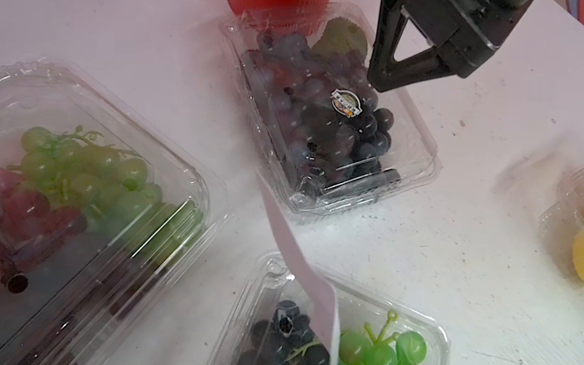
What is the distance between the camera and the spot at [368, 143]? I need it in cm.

Maybe 30.4 cm.

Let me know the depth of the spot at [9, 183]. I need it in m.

Maybe 0.264 m.

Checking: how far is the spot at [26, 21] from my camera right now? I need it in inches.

Looks like 15.0 in.

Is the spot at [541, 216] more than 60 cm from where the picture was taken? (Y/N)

N

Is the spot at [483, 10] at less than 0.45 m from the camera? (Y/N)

Y

